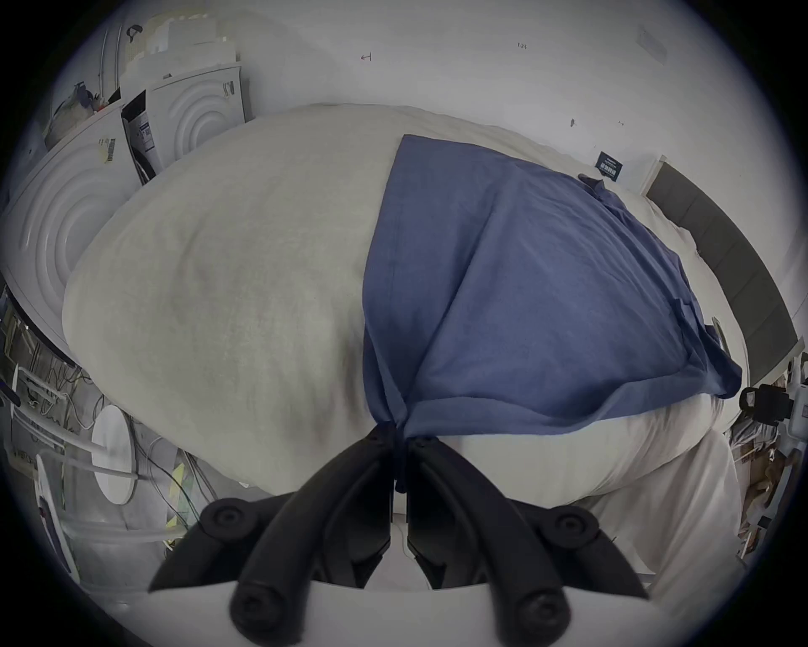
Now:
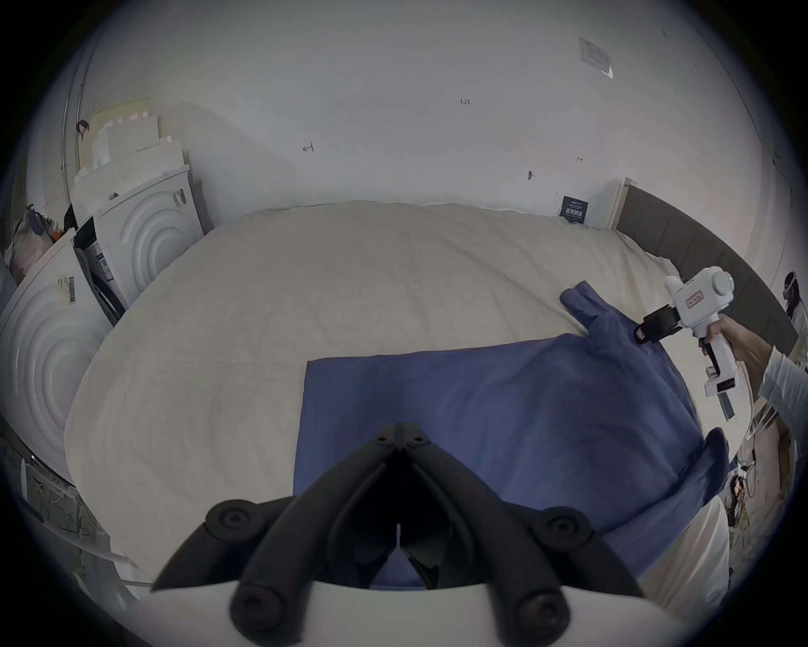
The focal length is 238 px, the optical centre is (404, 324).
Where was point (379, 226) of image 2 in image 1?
[432, 120]
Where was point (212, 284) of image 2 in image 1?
[271, 134]
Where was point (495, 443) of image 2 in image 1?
[545, 230]
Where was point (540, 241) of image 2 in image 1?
[575, 168]
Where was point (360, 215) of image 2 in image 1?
[413, 113]
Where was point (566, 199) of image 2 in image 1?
[602, 154]
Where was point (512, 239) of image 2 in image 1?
[550, 157]
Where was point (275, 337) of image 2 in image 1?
[346, 149]
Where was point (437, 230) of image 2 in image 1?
[485, 133]
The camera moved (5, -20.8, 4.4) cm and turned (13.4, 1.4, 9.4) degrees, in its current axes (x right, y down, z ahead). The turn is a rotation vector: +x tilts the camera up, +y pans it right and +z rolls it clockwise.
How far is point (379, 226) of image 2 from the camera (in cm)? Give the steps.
Match in image 1: (432, 120)
Lens distortion: too large to triangulate
Estimated depth ≈ 65.0 cm
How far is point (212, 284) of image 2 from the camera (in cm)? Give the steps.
Match in image 1: (271, 134)
Lens distortion: too large to triangulate
Estimated depth ≈ 43.5 cm
